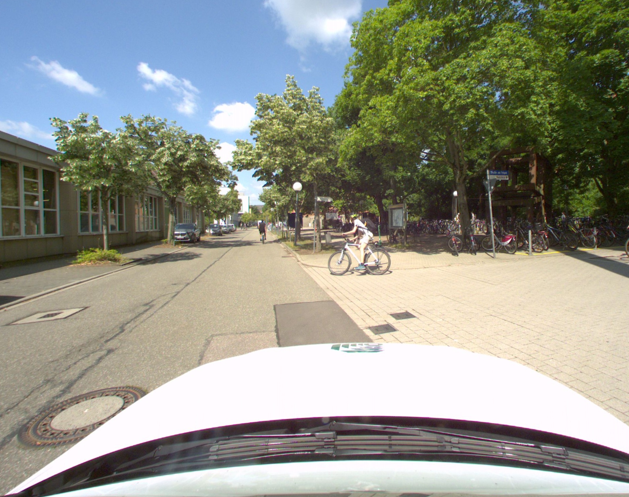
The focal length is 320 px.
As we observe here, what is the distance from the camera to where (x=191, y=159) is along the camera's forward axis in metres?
18.4

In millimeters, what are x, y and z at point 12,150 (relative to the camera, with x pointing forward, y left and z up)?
(13047, 11080, 3673)

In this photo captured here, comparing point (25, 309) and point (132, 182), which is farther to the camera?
point (132, 182)

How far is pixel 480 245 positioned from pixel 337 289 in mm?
7451

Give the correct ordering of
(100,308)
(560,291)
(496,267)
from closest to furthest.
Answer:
(560,291)
(100,308)
(496,267)

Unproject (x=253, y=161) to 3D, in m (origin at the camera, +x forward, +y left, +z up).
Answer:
(21.13, 3.84, 5.67)

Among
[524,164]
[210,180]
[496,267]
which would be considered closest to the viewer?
[496,267]

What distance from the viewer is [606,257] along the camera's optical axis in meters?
8.71

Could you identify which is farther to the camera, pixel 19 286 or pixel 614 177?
pixel 614 177

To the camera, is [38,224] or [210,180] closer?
[38,224]

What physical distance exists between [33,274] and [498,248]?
15659 millimetres

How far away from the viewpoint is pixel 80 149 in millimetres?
12183

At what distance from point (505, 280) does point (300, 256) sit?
28.6 ft

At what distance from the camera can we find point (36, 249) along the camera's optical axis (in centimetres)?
1521

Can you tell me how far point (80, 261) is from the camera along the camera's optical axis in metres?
15.2

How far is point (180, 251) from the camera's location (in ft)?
67.5

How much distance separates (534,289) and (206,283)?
7.51 meters

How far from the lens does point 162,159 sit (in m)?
18.4

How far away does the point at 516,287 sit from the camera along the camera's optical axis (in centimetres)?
616

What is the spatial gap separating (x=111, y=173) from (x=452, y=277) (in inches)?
503

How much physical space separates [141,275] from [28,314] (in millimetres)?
4327

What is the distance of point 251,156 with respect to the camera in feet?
69.0

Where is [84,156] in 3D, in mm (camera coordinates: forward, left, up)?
(12531, 8279, 3362)
